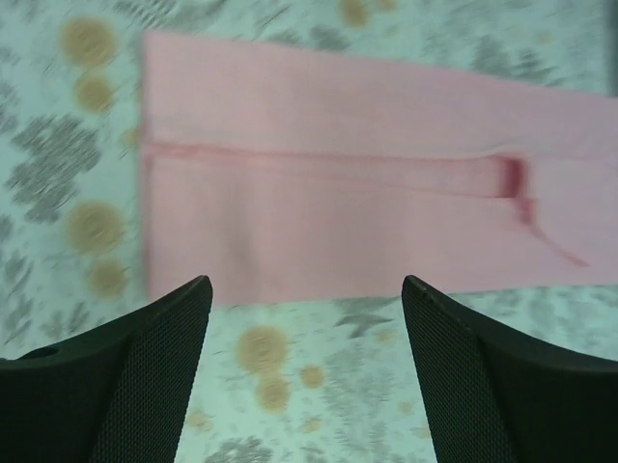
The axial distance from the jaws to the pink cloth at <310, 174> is 18.9 centimeters.
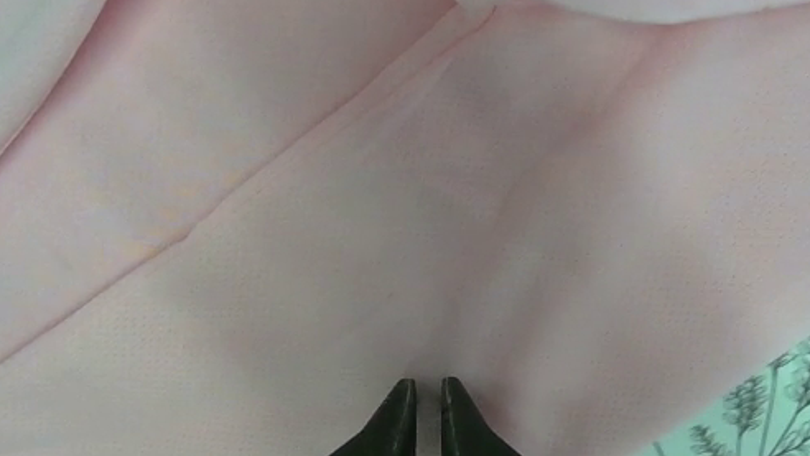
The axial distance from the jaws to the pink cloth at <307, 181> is 2.8 centimeters.
